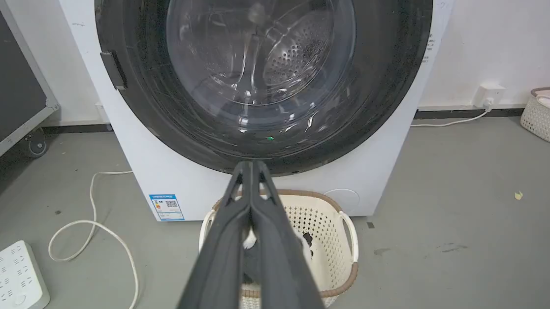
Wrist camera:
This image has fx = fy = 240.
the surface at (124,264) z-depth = 0.586 m
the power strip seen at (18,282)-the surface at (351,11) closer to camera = the surface at (351,11)
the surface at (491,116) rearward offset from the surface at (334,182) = 0.544 m
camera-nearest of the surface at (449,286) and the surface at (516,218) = the surface at (449,286)
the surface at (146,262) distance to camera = 0.592 m
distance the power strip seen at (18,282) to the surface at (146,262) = 0.316 m
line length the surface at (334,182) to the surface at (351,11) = 0.360 m
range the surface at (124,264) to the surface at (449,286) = 0.796 m
